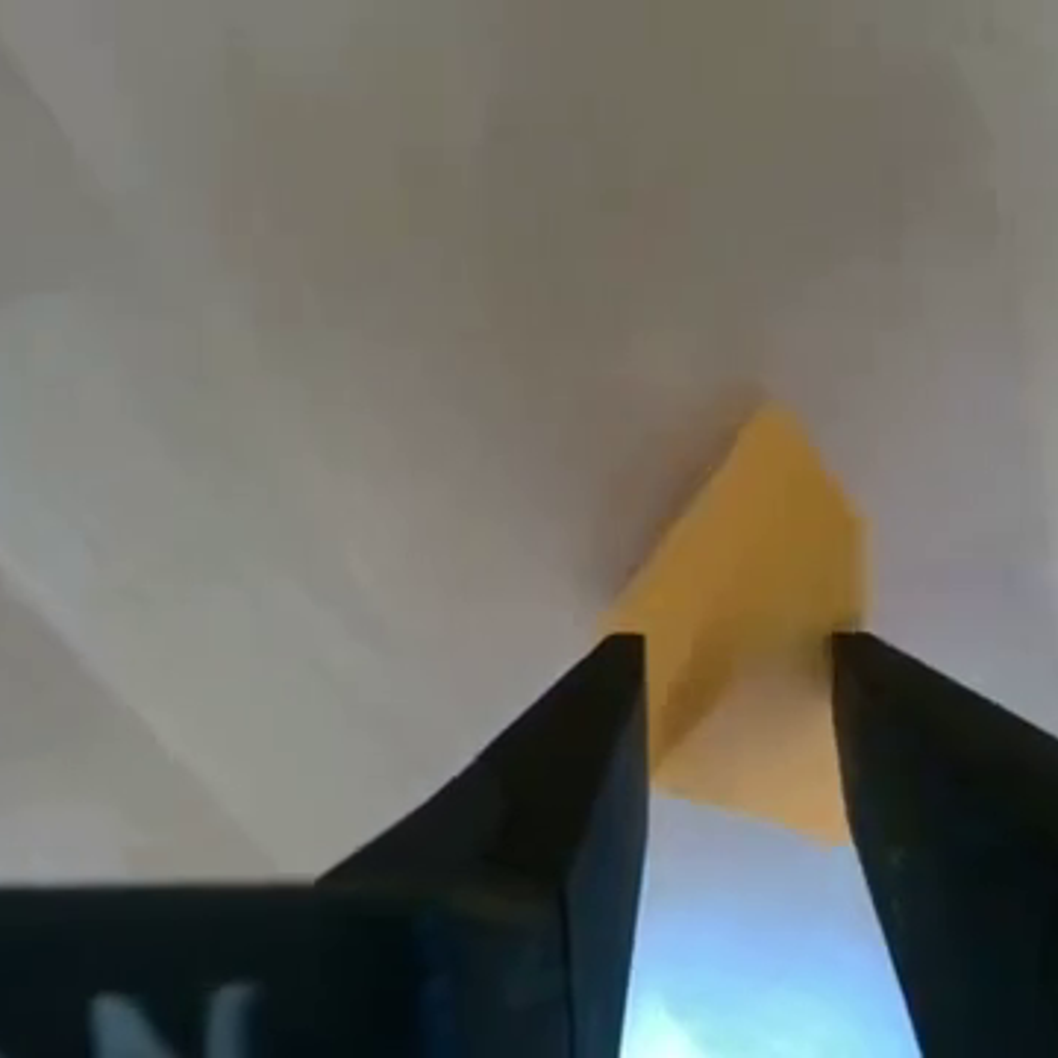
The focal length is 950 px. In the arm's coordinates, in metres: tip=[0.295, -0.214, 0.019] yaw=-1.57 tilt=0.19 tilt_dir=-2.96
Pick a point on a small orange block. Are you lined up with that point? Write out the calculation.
Small orange block: at (753, 603)
Going straight down, the gripper lands at: (712, 578)
Gap right in the picture ≈ 0.006 m
Gap up in the picture ≈ -0.004 m
Picture right, in the arm's axes = (cos(yaw), sin(yaw)) = (cos(-1.57), sin(-1.57)) = (0.001, -1.000)
Picture up, in the arm's axes = (-sin(yaw), cos(yaw)) = (1.000, 0.001)
Move = gap right × picture right + gap up × picture up = 0.006 × (0.001, -1.000) + (-0.004) × (1.000, 0.001) = (-0.004, -0.006) m
New position = tip + move = (0.295, -0.214) + (-0.004, -0.006) = (0.291, -0.220) m
Length of the move = √((-0.004)² + (-0.006)²) = 0.007 m
Lined up (within 0.02 m)? 0.007 < 0.02, so yes
